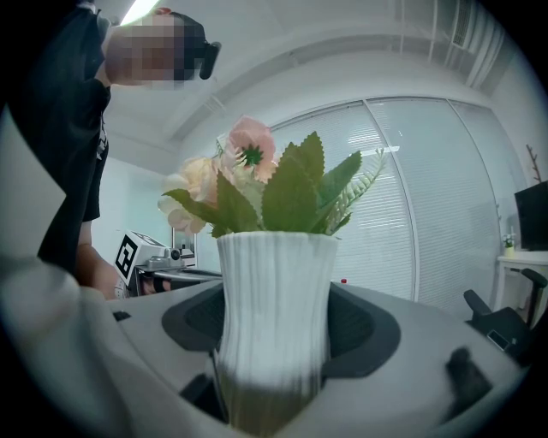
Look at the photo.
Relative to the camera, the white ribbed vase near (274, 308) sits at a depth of 5 cm.
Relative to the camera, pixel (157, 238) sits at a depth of 184 cm.
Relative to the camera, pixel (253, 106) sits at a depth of 145 cm.
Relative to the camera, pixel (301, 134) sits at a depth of 112 cm.
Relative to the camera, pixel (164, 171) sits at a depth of 206 cm.
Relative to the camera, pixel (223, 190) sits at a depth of 7 cm.
